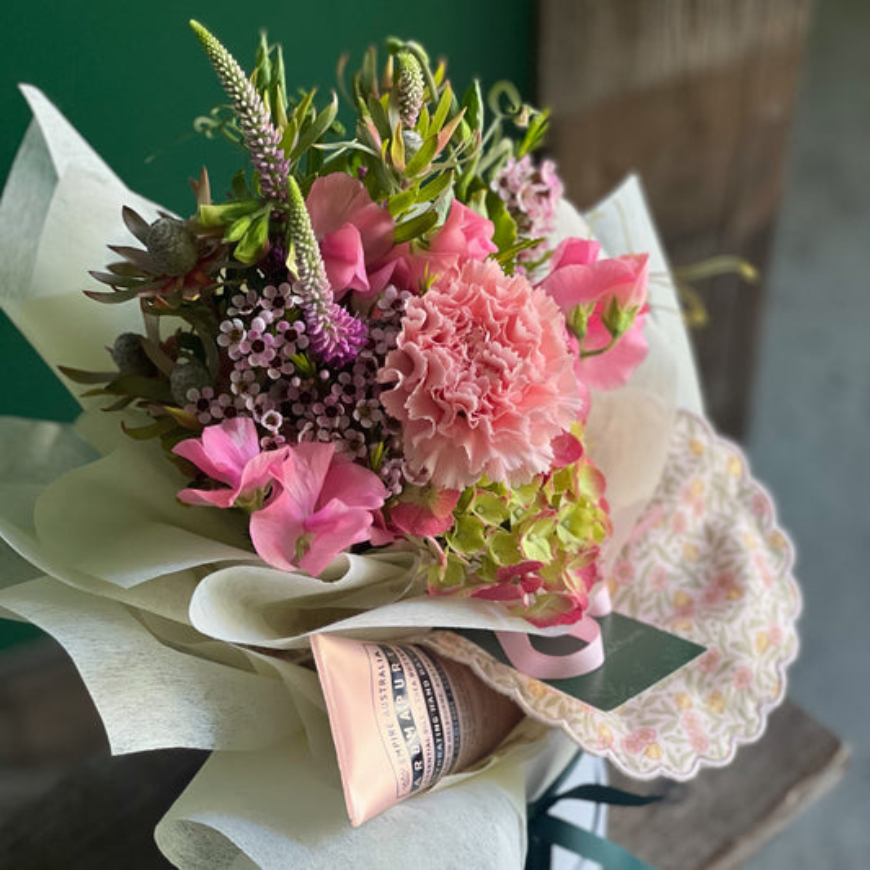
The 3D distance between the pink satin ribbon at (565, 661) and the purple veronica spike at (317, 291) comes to 165mm.
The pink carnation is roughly 70mm across.
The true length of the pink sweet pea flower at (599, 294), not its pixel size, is 53mm.
